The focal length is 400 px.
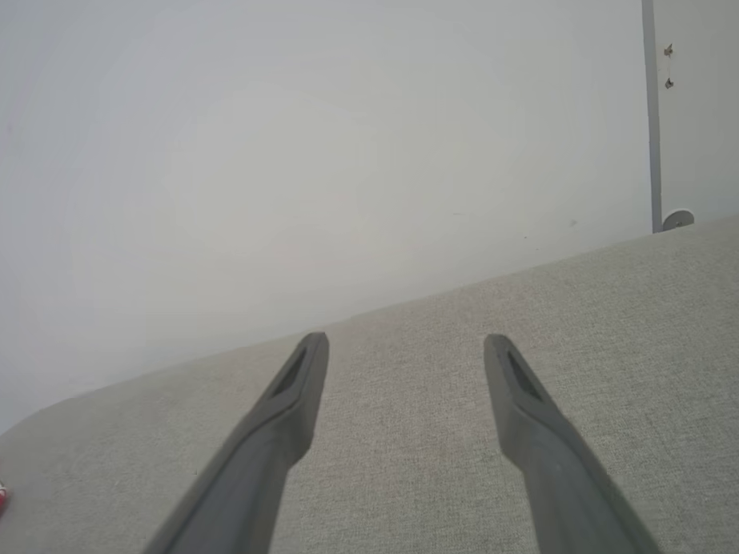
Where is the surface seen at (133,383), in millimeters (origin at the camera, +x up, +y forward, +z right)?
(-138, 533, -306)

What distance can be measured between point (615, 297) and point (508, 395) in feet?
0.865

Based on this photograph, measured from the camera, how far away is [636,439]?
7.73 inches

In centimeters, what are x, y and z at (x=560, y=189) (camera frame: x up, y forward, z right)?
(11.4, 49.6, 24.8)

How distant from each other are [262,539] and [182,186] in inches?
21.69

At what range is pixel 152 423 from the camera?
41.8 centimetres

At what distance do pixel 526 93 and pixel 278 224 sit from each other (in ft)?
1.176

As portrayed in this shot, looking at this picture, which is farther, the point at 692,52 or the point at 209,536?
the point at 692,52

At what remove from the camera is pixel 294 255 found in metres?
0.582

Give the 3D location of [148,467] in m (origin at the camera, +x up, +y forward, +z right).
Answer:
(-0.166, 0.356, -0.192)

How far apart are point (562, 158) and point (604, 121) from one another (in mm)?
63

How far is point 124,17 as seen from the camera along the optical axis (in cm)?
44.6

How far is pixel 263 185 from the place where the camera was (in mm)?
533

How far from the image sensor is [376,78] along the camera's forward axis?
456 millimetres

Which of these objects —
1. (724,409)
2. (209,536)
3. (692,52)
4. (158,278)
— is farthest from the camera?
(158,278)

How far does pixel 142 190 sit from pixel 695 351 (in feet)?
2.041

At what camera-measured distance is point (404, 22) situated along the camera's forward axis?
425 millimetres

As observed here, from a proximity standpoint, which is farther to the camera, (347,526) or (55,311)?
(55,311)

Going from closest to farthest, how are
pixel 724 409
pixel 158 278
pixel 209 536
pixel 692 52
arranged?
pixel 209 536
pixel 724 409
pixel 692 52
pixel 158 278

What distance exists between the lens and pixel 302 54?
0.450 meters

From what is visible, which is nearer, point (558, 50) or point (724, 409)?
point (724, 409)

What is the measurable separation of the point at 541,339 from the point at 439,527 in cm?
14.7

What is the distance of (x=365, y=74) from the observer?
0.455 metres
